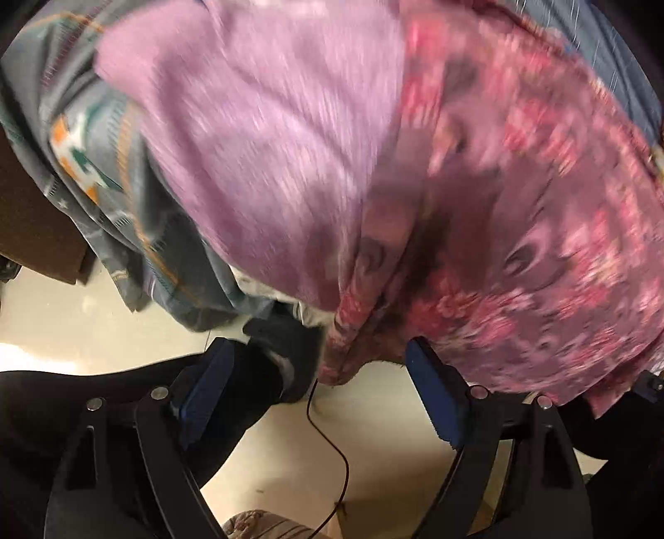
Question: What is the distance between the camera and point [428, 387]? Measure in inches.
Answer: 3.2 in, roughly.

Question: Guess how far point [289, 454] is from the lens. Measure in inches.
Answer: Roughly 9.3 in from the viewpoint.

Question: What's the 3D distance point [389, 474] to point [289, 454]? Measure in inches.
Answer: Somewhere around 4.6 in.

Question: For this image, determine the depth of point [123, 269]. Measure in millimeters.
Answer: Around 346 mm.

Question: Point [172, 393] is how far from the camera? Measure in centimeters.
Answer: About 6.4 cm from the camera.

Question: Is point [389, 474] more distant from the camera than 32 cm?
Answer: no

